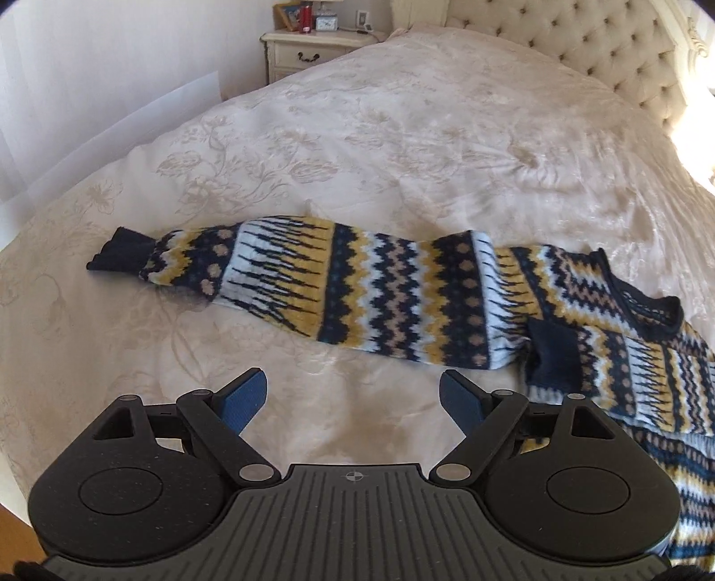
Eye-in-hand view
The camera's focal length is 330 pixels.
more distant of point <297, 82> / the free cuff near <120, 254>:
Point <297, 82>
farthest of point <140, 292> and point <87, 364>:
Point <140, 292>
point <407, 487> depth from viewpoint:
5.7 centimeters
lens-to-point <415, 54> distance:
76.2 centimeters
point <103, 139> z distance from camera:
76.7 centimeters
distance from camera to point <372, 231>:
32.0 centimeters
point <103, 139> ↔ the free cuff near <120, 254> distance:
95.5 centimeters
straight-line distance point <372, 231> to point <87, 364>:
27.7 centimeters
